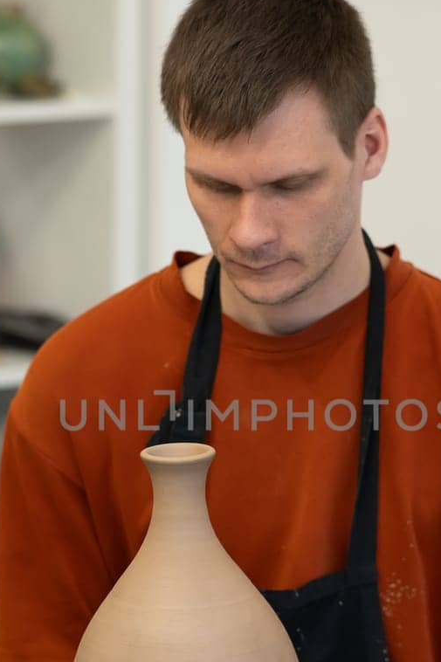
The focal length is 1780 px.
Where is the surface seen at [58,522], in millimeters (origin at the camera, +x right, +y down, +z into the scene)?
(-157, 186, 1718)

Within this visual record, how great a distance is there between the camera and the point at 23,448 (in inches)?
67.3

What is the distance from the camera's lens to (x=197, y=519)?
134cm

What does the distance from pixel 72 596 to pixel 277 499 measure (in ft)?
0.76

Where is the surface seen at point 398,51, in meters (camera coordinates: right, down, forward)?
(0.26, -0.41, 2.61)

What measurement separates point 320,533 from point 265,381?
15 cm

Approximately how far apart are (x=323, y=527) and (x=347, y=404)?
0.38 ft

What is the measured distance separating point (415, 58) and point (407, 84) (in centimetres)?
4

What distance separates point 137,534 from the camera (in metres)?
1.70

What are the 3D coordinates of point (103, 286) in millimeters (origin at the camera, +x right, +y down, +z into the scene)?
(-191, -72, 2909)

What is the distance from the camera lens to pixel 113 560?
5.74 ft

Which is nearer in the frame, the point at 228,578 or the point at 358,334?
the point at 228,578

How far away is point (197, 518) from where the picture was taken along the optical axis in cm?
134

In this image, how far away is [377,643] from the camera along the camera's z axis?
63.9 inches

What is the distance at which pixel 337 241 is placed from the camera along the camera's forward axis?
61.7 inches

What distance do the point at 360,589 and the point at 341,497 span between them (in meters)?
0.09

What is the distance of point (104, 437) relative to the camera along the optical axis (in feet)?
5.55

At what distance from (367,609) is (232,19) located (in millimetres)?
542

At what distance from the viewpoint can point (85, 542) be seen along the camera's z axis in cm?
173

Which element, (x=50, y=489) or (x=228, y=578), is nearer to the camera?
(x=228, y=578)
